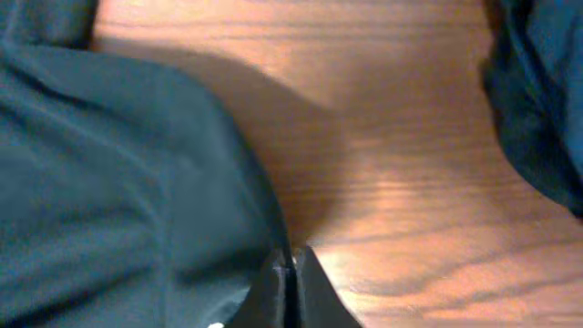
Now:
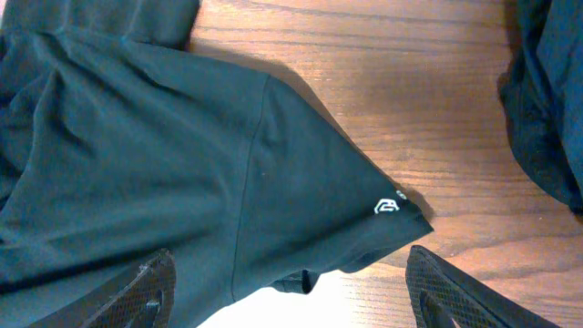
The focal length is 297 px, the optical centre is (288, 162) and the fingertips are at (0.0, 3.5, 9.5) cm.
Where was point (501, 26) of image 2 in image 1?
[477, 3]
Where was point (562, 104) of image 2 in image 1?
[563, 93]
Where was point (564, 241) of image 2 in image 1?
[565, 249]
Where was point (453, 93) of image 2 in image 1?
[430, 85]
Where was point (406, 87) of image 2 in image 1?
[376, 82]
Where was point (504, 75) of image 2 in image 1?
[485, 60]
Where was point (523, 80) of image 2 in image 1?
[511, 67]
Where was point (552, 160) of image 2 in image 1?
[547, 156]
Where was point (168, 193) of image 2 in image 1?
[87, 228]
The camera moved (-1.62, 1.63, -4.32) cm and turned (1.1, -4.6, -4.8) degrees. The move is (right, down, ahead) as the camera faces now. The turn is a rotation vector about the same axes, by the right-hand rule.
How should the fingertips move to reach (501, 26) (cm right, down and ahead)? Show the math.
Same point in image 1: (477, 3)
Lens distortion: small
Corrected for the turn = (477, 3) rotated by (-1.1, 4.6, 4.8) degrees = (524, 19)
Parallax in x = 524 - 501 = 23 px
Pixels from centre = 524 - 288 = 236 px
Depth = (focal length · move right - pixels from centre · move ahead) / parallax = (297 · (-1.62) - 236 · (-4.32)) / 23 = (-481.14 - (-1019.52)) / 23 = 538.38 / 23 = 23.4 cm
Right of the camera ≈ 17.0 cm
Down from the camera ≈ -10.9 cm
Offset = (right, down, depth) - fingertips = (17.0, -10.9, 23.4) - (0.0, 3.5, 9.5) = (17.0, -14.4, 13.9) cm
If I closed now, would that point be between the fingertips? no
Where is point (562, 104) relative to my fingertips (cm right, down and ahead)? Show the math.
Same point in image 1: (563, 93)
Lens distortion: small
Corrected for the turn = (563, 93) rotated by (-1.1, 4.6, 4.8) degrees = (615, 120)
Parallax in x = 615 - 562 = 53 px
Pixels from centre = 615 - 288 = 327 px
Depth = (focal length · move right - pixels from centre · move ahead) / parallax = (297 · (-1.62) - 327 · (-4.32)) / 53 = (-481.14 - (-1412.64)) / 53 = 931.5 / 53 = 17.6 cm
Right of the camera ≈ 16.5 cm
Down from the camera ≈ -3.5 cm
Offset = (right, down, depth) - fingertips = (16.5, -3.5, 17.6) - (0.0, 3.5, 9.5) = (16.5, -7.0, 8.1) cm
If I closed now, would that point be between the fingertips? no
